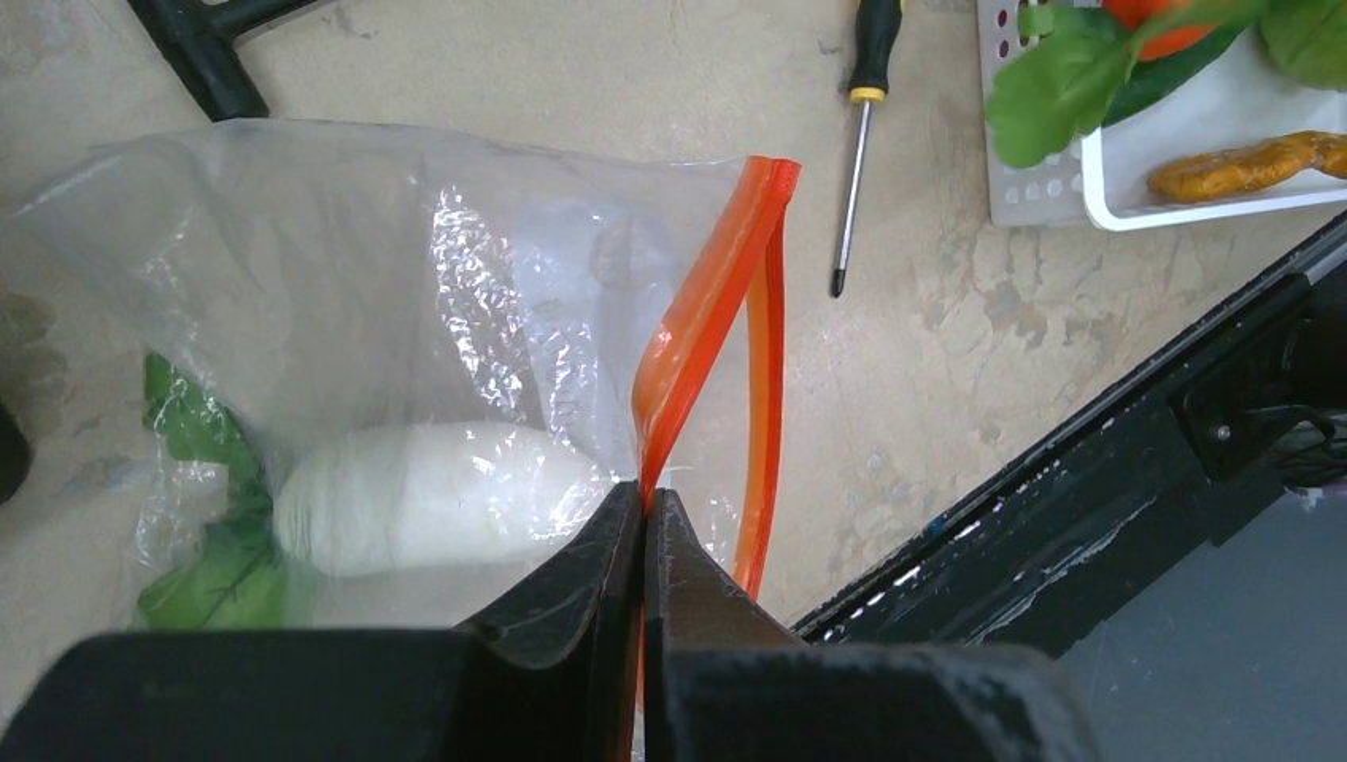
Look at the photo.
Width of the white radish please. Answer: Approximately 6.6cm.
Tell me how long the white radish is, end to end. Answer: About 15.4cm, I think.
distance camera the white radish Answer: It's roughly 31.6cm from the lens.
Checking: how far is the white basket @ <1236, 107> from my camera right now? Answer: The camera is 41.1cm from the white basket @ <1236, 107>.
